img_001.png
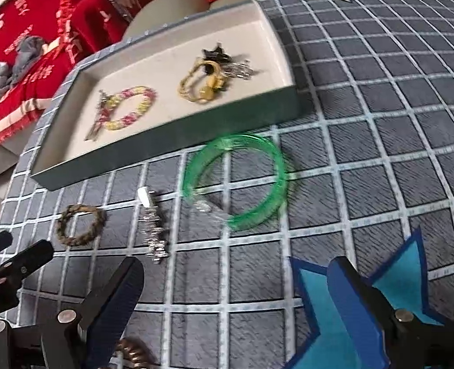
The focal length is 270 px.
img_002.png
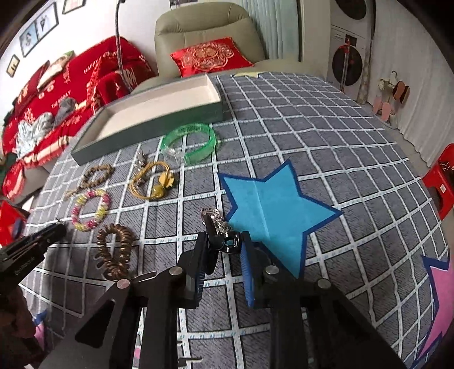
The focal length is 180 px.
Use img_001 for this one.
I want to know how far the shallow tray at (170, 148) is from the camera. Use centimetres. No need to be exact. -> Around 23 cm.
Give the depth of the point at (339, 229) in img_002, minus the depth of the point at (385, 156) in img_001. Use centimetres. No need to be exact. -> -3 cm.
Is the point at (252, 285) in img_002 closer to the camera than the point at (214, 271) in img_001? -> Yes.
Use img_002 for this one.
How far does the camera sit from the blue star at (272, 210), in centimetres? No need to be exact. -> Around 16 cm.
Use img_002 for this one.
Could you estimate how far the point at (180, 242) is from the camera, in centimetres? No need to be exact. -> Around 15 cm.
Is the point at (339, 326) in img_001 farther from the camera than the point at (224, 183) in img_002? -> No.
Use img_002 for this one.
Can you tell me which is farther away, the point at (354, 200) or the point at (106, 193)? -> The point at (106, 193).
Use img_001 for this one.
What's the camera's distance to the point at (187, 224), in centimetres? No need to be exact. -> Around 19 cm.
